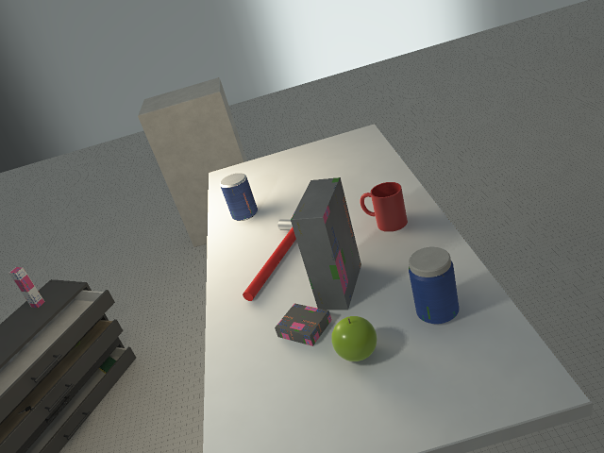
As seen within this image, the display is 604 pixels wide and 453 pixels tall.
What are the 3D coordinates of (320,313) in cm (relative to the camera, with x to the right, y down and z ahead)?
(3.5, 16.4, 102.8)

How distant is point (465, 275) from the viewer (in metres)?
1.055

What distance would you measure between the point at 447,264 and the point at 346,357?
0.747 feet

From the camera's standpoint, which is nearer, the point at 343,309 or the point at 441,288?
the point at 441,288

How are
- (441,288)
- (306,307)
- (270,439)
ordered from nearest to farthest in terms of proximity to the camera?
1. (270,439)
2. (441,288)
3. (306,307)

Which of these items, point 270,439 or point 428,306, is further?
point 428,306

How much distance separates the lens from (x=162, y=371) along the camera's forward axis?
2.456 m

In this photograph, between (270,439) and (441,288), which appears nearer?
(270,439)

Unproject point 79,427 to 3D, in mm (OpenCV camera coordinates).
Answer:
(-918, 830, 2273)

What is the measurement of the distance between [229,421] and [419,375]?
318 millimetres

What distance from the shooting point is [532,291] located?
7.523 feet

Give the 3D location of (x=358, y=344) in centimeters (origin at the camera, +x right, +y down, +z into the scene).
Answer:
(9.3, 19.5, 89.8)

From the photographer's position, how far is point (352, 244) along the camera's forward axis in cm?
111.1

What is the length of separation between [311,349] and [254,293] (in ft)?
0.709

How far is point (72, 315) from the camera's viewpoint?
2.350 meters

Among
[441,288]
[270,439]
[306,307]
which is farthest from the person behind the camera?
[306,307]

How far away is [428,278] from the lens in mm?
910

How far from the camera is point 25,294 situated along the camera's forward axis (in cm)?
228.7

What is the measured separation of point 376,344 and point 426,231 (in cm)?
37.2

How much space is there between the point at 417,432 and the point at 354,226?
1.952 feet

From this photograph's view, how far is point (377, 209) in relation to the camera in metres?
1.229

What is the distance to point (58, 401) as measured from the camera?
2120mm

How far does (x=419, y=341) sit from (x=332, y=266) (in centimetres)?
20.2
